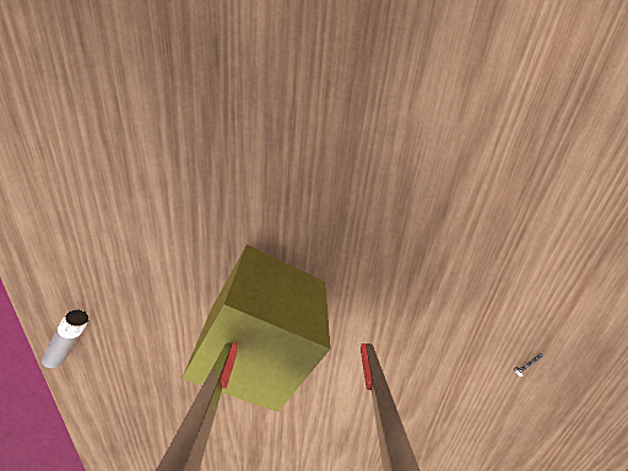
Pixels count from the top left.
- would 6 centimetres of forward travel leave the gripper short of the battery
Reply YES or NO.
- NO.
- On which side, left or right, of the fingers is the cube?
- Left, no doubt.
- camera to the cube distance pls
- 15.0 centimetres from the camera.
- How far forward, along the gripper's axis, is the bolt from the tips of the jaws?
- It's 6.0 centimetres.
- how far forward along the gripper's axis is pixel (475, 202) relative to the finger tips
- 6.1 centimetres from the fingertips.
